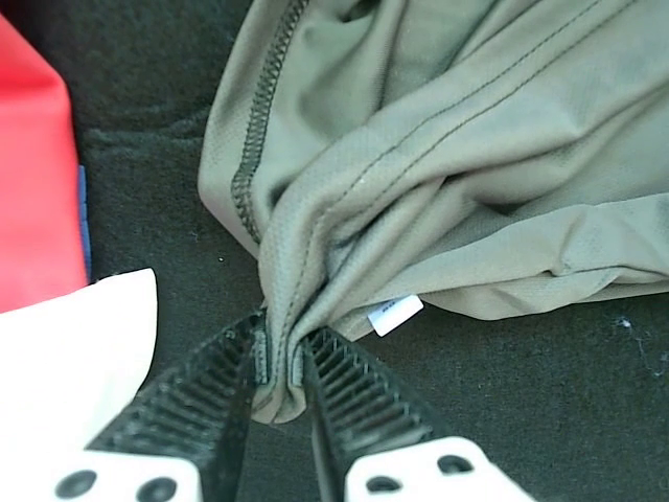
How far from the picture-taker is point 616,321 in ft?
0.590

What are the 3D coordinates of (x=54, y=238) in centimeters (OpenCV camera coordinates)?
(-9.3, -0.4, 15.8)

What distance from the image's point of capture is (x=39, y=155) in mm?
152

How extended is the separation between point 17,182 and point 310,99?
0.097 m

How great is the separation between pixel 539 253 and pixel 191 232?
0.400ft

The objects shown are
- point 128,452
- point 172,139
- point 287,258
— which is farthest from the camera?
point 172,139

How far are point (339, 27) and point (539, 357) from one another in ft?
0.465

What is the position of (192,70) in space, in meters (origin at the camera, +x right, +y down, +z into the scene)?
(-0.047, -0.060, 0.160)

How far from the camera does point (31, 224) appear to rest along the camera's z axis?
154 millimetres

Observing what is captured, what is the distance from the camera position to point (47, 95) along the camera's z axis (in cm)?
15.1

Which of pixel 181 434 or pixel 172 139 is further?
pixel 172 139

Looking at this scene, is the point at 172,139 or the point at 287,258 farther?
the point at 172,139

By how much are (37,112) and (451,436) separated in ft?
0.501

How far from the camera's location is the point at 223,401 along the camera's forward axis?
94 millimetres

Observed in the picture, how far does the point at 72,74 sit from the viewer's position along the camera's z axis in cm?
16.2

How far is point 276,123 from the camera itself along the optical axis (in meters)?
0.141

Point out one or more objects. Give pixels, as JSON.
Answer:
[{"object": "grey shirt", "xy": [470, 137]}]

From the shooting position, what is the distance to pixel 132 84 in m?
0.162
